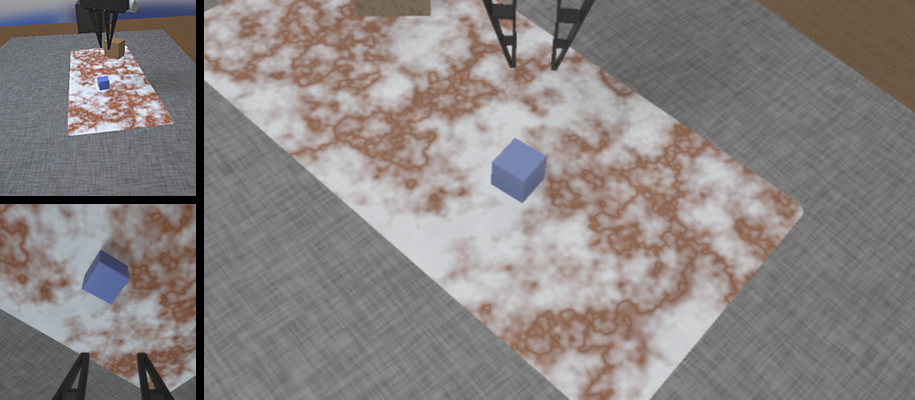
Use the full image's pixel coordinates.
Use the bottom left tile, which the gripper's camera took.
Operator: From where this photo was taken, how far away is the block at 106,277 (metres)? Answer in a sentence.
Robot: Measured from the camera, the block at 106,277 is 0.19 m away.
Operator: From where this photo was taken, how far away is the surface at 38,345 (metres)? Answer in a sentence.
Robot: Measured from the camera, the surface at 38,345 is 0.28 m away.
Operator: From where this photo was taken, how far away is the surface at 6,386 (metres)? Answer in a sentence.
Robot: Measured from the camera, the surface at 6,386 is 0.32 m away.
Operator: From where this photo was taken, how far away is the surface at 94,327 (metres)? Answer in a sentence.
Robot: Measured from the camera, the surface at 94,327 is 0.26 m away.
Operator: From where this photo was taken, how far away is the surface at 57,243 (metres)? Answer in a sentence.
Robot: Measured from the camera, the surface at 57,243 is 0.21 m away.
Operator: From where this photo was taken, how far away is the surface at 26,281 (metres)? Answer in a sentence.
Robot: Measured from the camera, the surface at 26,281 is 0.23 m away.
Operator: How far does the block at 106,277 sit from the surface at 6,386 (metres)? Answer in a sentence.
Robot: From the surface at 6,386 to the block at 106,277 it is 0.23 m.
